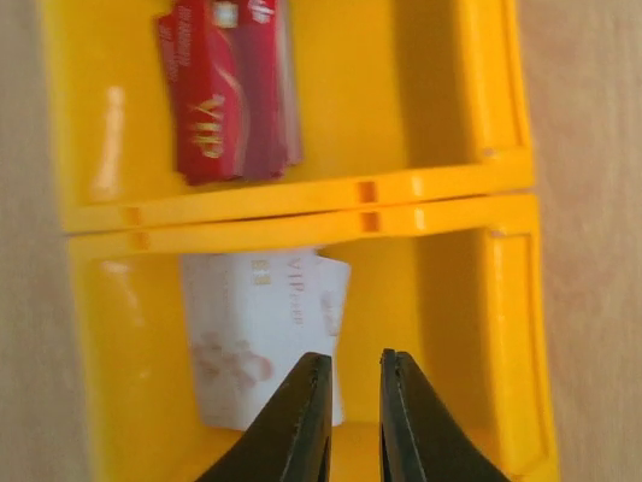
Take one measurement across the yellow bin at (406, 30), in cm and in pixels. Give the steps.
Actual span ~ 18.0 cm
Edges: (50, 80), (516, 39)
Span in pixels = sqrt((516 - 50)**2 + (80 - 39)**2) = 468 px
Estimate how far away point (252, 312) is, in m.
0.229
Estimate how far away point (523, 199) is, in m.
0.178
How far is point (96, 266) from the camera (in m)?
0.186
